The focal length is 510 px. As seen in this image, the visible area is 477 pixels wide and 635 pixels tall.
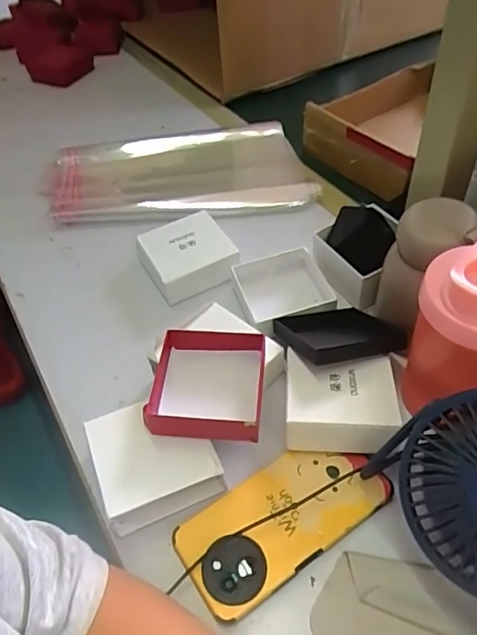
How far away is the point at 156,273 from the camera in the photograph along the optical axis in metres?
0.557

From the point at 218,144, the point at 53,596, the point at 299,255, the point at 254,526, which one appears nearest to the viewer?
the point at 53,596

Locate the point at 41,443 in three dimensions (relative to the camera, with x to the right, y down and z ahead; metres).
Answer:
(-0.569, 0.366, 1.465)

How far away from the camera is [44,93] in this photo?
3.242ft

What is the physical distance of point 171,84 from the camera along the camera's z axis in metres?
0.903

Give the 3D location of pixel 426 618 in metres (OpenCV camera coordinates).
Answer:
(0.130, 0.208, 0.350)

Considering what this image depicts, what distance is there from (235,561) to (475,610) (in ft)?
0.557

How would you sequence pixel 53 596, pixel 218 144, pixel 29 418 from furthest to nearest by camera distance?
pixel 29 418 > pixel 218 144 > pixel 53 596

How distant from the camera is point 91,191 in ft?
2.321

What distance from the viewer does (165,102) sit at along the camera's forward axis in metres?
0.904

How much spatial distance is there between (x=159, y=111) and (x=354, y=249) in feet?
1.880

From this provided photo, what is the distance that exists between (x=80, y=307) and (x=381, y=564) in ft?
1.367

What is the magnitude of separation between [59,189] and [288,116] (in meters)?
0.456

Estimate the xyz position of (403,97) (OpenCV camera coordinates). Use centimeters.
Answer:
(27.6, -36.9, 85.3)

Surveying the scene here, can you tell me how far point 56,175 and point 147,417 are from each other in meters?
0.507

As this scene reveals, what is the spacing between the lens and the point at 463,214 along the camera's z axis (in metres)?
0.412

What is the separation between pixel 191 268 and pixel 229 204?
0.146 m

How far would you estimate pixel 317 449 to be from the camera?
42.0cm

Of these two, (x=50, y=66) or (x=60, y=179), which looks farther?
(x=50, y=66)

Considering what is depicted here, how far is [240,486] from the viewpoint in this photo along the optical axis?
0.413 m

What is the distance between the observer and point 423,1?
104.3 cm

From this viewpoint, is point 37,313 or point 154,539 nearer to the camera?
point 154,539

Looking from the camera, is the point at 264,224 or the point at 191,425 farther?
the point at 264,224
